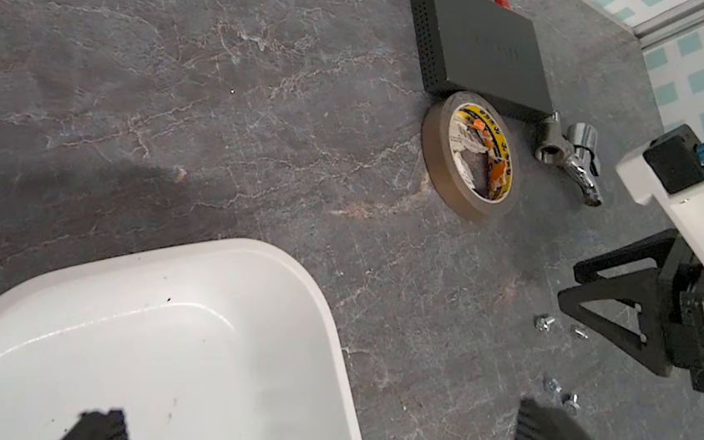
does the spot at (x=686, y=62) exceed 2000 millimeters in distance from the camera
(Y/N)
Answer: N
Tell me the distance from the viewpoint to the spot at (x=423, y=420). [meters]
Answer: 0.382 meters
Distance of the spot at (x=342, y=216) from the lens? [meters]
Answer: 0.373 meters
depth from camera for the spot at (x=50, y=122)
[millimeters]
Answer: 260 millimeters
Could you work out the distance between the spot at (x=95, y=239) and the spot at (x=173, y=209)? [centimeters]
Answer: 4.3 centimeters
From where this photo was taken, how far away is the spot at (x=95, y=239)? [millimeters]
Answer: 265 millimeters
